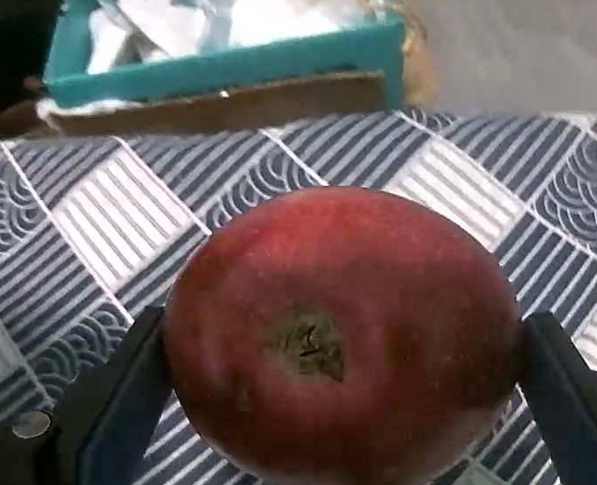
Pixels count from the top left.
The spot at pixel (534, 204) has a depth from the camera of 320 millimeters.
The spot at pixel (475, 200) has a depth from the camera of 325 millimeters.
The spot at pixel (91, 45) has a depth from the camera of 549 millimeters.
The spot at pixel (387, 394) has a depth from the camera of 88 millimeters.
The spot at pixel (88, 351) has a depth from the camera of 310 millimeters.
The spot at pixel (141, 163) has a depth from the camera of 350 millimeters.
Measured point to point, the spot at pixel (534, 204) and the spot at pixel (475, 200) are 38 millimeters apart.
